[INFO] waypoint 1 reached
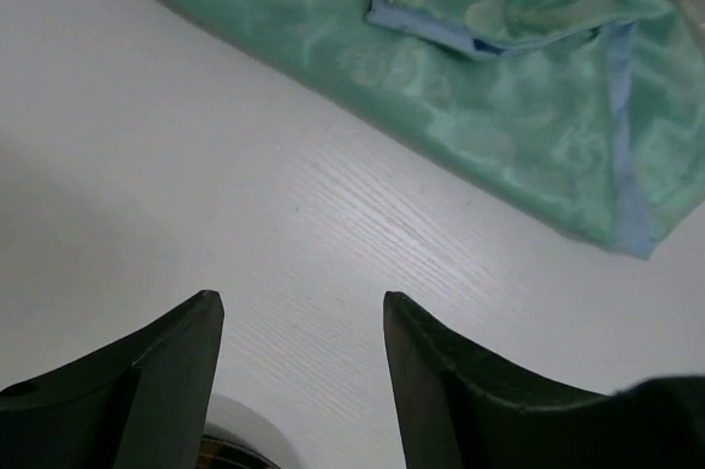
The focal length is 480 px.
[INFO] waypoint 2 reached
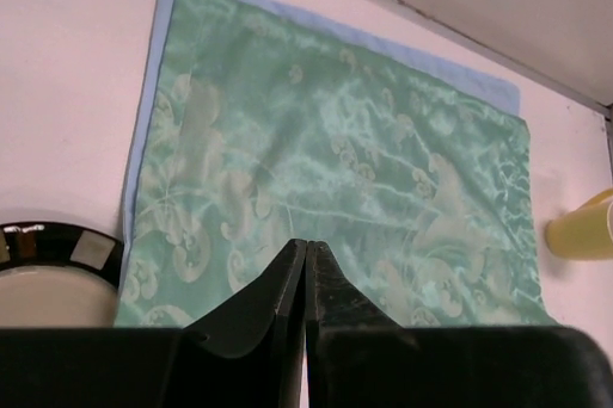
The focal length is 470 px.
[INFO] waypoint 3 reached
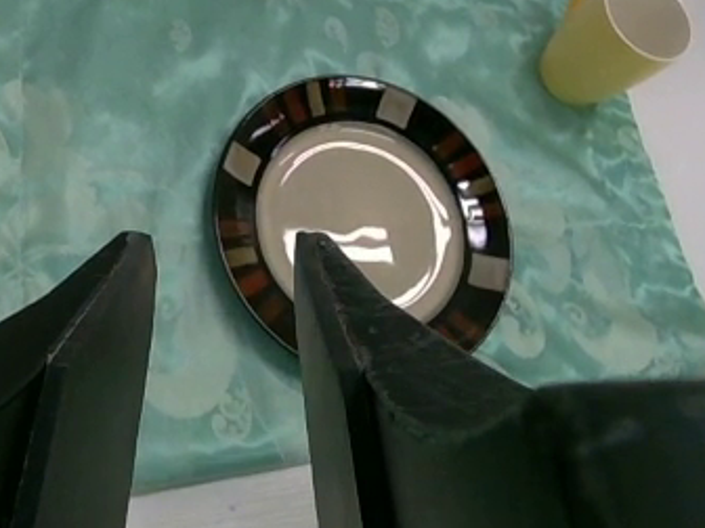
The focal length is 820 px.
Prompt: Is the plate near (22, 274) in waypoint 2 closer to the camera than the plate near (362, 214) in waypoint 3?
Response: Yes.

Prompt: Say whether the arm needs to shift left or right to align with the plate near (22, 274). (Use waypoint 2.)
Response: Left.

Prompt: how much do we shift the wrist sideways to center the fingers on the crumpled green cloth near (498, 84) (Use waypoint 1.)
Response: 123 millimeters right.

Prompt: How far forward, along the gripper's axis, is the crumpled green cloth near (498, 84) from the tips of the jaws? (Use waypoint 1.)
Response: 193 millimeters.

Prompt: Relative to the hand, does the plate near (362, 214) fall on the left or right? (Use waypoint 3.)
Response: Right.

